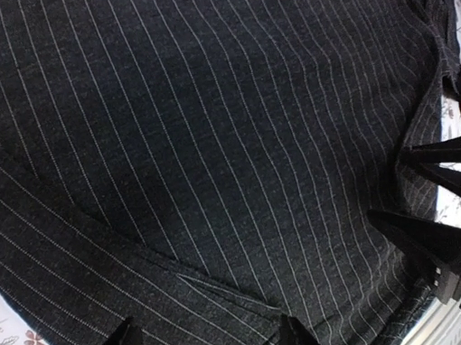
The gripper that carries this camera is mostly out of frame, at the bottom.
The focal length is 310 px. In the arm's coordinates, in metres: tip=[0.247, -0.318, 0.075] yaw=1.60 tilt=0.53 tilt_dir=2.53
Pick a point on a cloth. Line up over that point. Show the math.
Cloth: pixel (164, 143)
Spot straight below the gripper: (169, 270)
Error right in the image ≈ -0.001 m
Error up in the image ≈ 0.067 m
Image right, in the arm's axes = (cos(yaw), sin(yaw)) = (cos(1.60), sin(1.60)) = (-0.029, 1.000)
Image up, in the arm's axes = (-sin(yaw), cos(yaw)) = (-1.000, -0.029)
Move = error right · image right + error up · image up = -0.001 · (-0.029, 1.000) + 0.067 · (-1.000, -0.029) = (-0.067, -0.003) m
New position = tip + move = (0.247, -0.318) + (-0.067, -0.003) = (0.180, -0.321) m
Distance to move = √((-0.067)² + (-0.003)²) = 0.067 m
Lined up before moving (within 0.02 m)? 0.067 ≥ 0.02, so no
